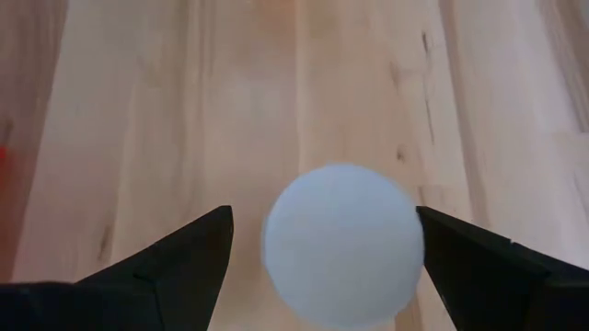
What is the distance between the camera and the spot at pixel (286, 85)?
Roughly 0.166 m.

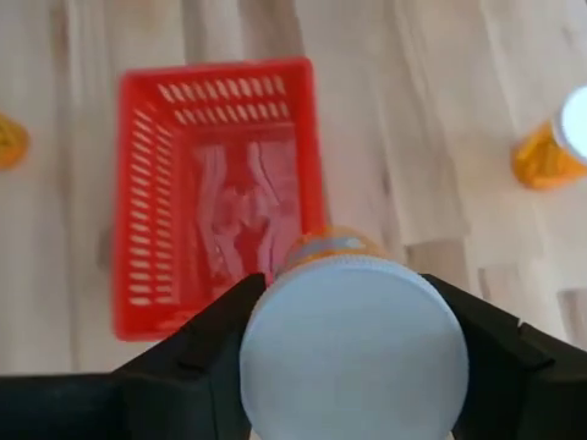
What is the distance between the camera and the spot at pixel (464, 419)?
Roughly 0.077 m.

